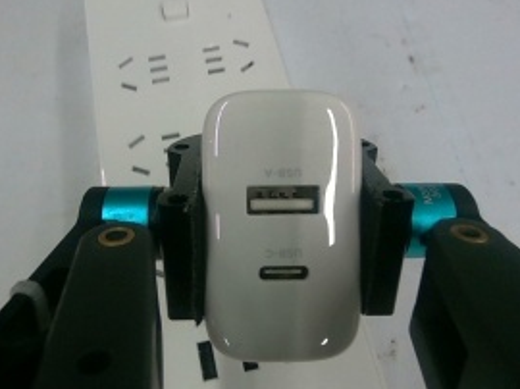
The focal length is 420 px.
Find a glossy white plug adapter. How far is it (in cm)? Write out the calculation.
Pixel: (282, 178)
Endpoints: (282, 91), (282, 361)
Size in the image = 361 − 91 = 270 px
Physical size ≈ 6.1 cm
Distance = focal length × physical size ÷ size in the image = 420 × 6.1 ÷ 270 = 9.5 cm
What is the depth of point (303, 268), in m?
0.09
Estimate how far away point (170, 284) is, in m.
0.09
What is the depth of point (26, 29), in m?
0.23
